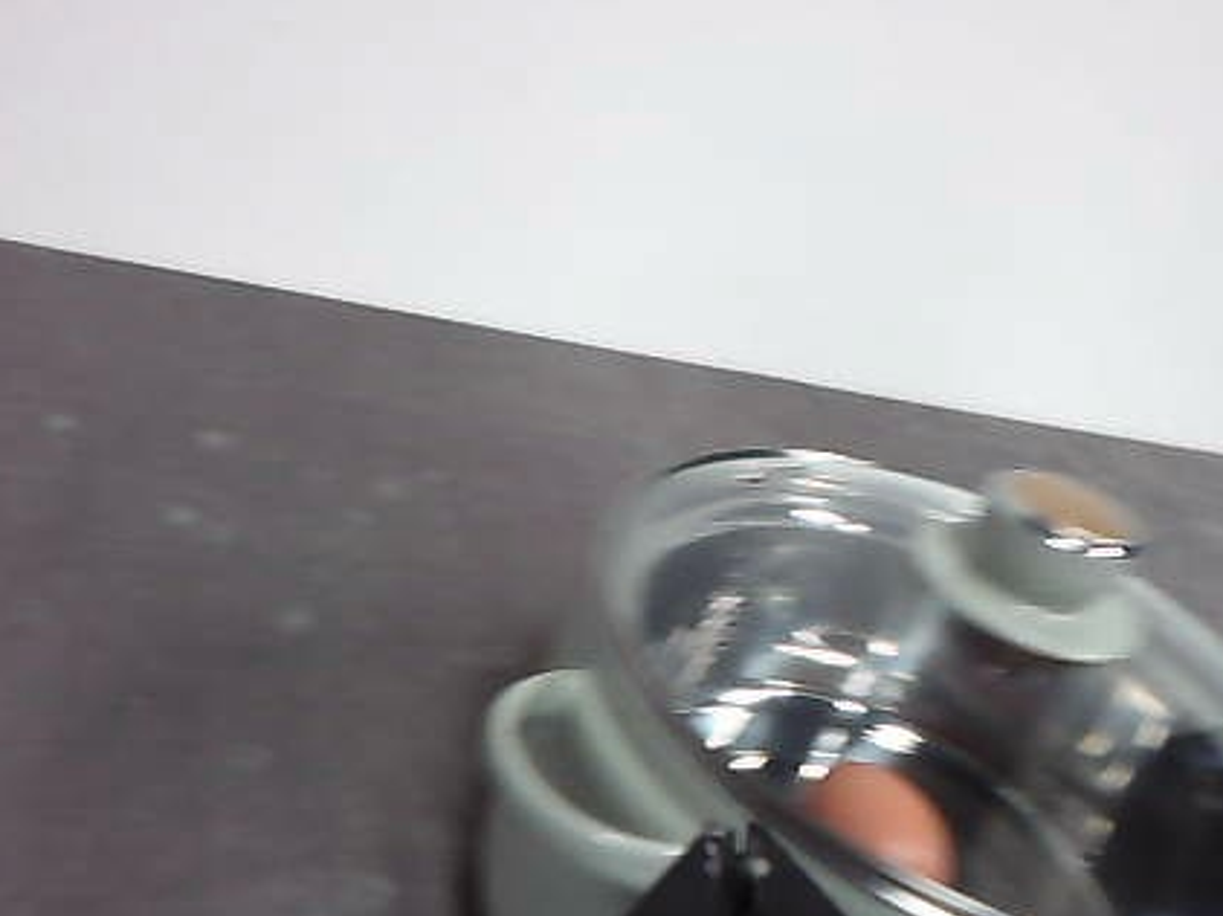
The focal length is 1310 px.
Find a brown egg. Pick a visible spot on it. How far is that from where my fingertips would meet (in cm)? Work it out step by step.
Where the fingertips would meet: pixel (734, 868), depth ≈ 13.3 cm
Brown egg: pixel (885, 818), depth ≈ 40.9 cm
Ahead = object depth - fingertip depth = 40.9 - 13.3 = 27.6 cm
Right of the fingertips ≈ 4.7 cm
Down from the fingertips ≈ 4.0 cm
Distance = sqrt(ahead^2 + right^2 + down^2) = sqrt(27.6^2 + 4.7^2 + 4.0^2) = 28.3 cm
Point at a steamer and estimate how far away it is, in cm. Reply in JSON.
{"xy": [656, 830], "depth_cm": 31.7}
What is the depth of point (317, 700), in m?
0.50
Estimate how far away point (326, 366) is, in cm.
72.5
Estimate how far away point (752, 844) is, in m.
0.12
